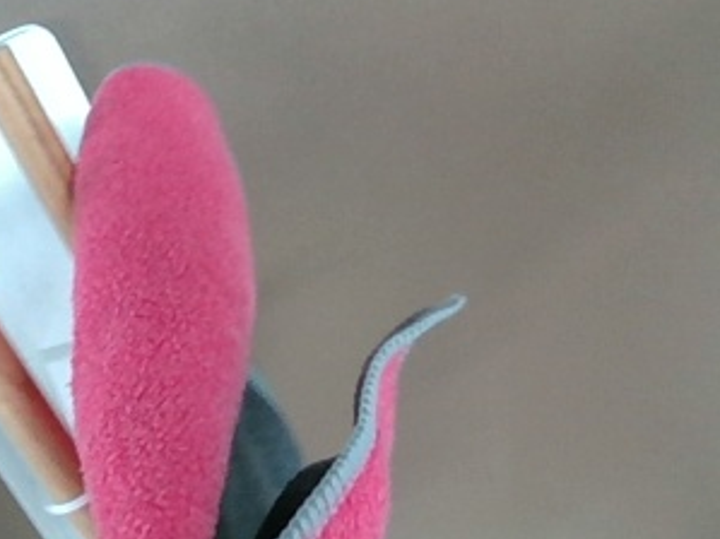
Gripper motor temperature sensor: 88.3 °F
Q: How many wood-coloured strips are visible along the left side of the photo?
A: Two
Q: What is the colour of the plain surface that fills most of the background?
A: Brownish grey
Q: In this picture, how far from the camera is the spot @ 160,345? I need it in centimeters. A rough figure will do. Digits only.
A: 20
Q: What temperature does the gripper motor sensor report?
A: 88.3 °F
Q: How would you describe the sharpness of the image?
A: Soft and somewhat blurry
